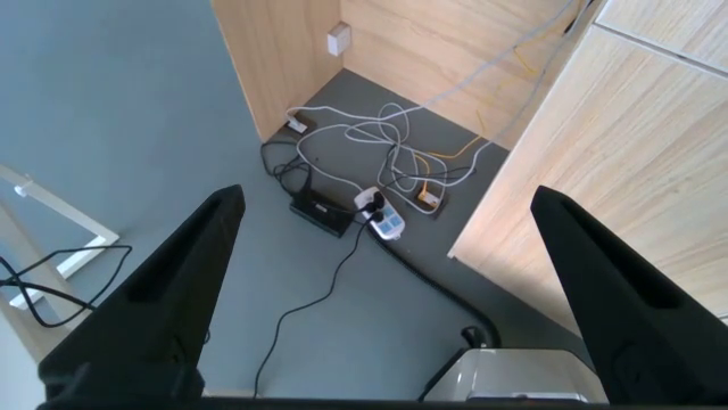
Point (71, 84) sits 133.3 centimeters from the camera.
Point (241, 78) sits 103.3 centimeters from the camera.
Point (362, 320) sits 101.2 centimeters from the camera.
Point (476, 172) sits 120.2 centimeters from the camera.
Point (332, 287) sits 104.7 centimeters from the camera.
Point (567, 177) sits 62.8 centimeters from the camera.
